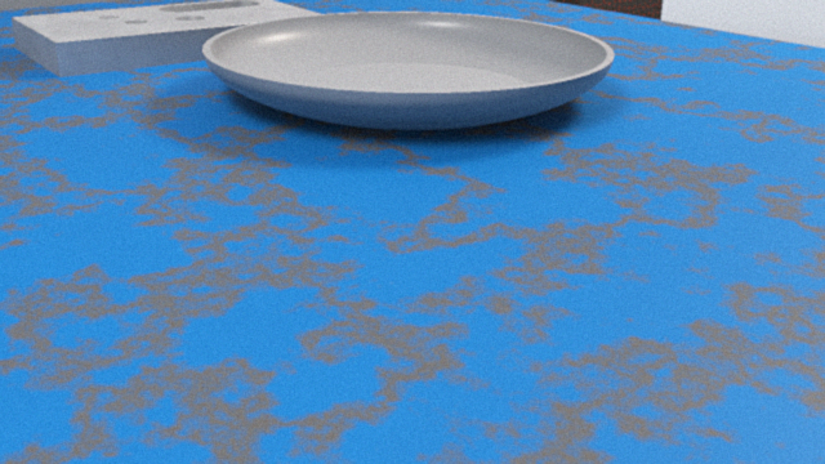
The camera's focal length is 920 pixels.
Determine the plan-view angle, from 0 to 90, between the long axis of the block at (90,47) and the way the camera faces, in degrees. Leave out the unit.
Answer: 54
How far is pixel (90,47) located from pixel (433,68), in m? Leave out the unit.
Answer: 0.24
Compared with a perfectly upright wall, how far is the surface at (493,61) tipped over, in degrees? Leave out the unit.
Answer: 67
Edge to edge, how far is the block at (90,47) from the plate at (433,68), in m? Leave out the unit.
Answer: 0.04
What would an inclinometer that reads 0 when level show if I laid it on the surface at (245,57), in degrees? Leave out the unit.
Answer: 37
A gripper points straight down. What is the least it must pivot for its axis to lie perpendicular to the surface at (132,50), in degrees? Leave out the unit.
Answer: 90
